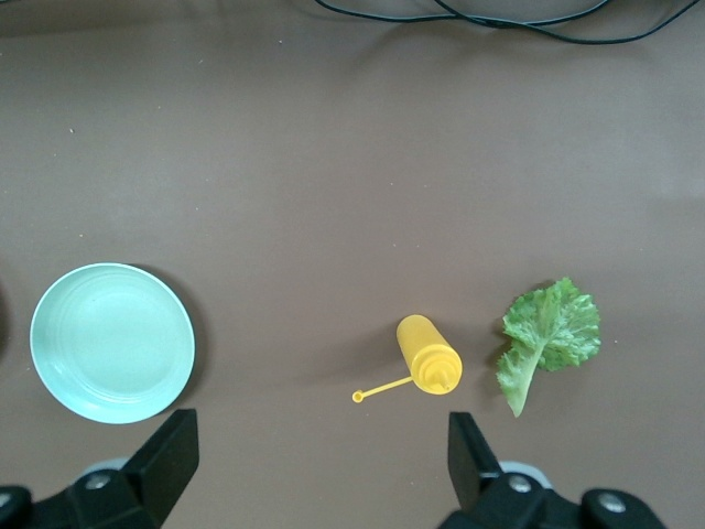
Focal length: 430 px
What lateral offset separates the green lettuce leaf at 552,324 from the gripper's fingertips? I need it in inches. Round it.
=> About 10 in to the right.
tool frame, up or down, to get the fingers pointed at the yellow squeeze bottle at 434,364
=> The gripper should go down.
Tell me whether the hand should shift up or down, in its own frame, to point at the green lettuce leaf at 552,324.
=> Shift down.
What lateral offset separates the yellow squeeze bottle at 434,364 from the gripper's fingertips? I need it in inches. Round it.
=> About 3 in to the right.
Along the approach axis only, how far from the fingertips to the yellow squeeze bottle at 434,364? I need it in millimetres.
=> 219 mm.
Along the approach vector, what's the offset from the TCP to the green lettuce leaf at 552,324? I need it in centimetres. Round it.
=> Close to 35 cm.
